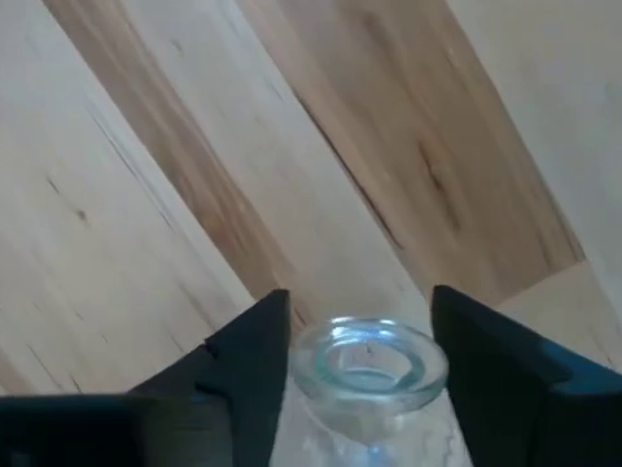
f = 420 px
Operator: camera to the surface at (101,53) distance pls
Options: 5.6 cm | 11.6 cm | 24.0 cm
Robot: 11.6 cm
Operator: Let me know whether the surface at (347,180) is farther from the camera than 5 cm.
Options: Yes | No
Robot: Yes
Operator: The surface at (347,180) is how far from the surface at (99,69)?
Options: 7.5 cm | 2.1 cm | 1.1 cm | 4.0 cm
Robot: 7.5 cm
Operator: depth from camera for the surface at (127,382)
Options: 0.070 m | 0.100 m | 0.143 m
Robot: 0.143 m
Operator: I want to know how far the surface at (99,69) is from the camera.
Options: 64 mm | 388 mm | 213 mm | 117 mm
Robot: 117 mm
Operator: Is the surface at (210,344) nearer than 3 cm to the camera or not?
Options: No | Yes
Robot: No
